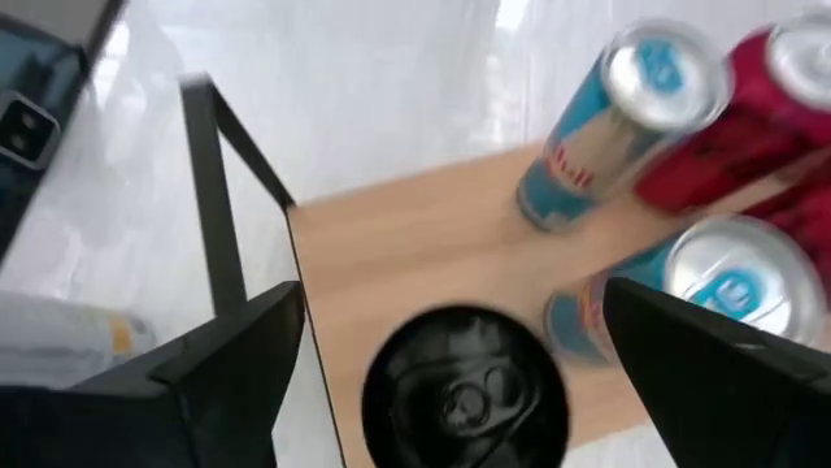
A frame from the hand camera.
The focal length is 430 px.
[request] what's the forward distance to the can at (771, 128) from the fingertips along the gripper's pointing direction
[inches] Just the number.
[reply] 4.2
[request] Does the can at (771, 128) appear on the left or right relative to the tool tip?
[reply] right
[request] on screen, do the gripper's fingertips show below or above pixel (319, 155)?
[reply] below
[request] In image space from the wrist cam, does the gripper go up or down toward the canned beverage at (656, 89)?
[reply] up
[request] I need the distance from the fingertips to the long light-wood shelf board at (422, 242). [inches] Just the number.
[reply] 6.7
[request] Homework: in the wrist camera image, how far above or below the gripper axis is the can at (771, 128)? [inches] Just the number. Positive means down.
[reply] -1.3
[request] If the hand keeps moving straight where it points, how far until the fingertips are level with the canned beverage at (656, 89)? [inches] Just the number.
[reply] 3.3
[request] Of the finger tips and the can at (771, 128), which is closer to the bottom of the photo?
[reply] the finger tips
